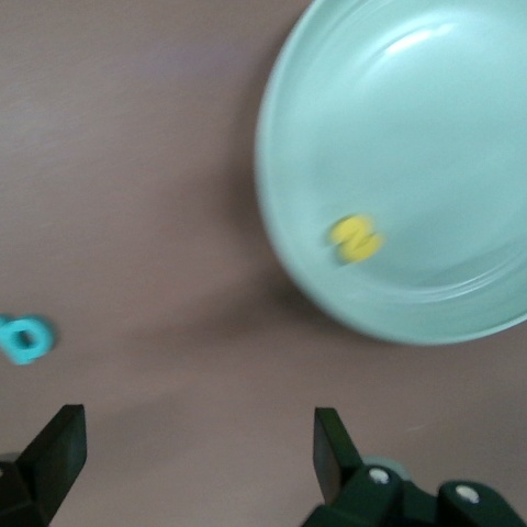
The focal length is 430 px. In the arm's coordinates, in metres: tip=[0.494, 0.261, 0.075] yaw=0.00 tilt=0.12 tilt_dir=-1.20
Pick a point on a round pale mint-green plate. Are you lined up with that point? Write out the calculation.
Round pale mint-green plate: pixel (419, 115)
Where the gripper would land: (204, 334)
Error right in the picture ≈ 0.113 m
Error up in the picture ≈ 0.119 m
Picture right, in the arm's axes = (cos(yaw), sin(yaw)) = (cos(0.00), sin(0.00)) = (1.000, 0.000)
Picture up, in the arm's axes = (-sin(yaw), cos(yaw)) = (0.000, 1.000)
Move = error right × picture right + error up × picture up = 0.113 × (1.000, 0.000) + 0.119 × (0.000, 1.000) = (0.113, 0.119) m
Goal = tip + move = (0.494, 0.261) + (0.113, 0.119) = (0.607, 0.380) m
Length of the move = √(0.113² + 0.119²) = 0.164 m
Lined up (within 0.02 m)? 0.164 ≥ 0.02, so no
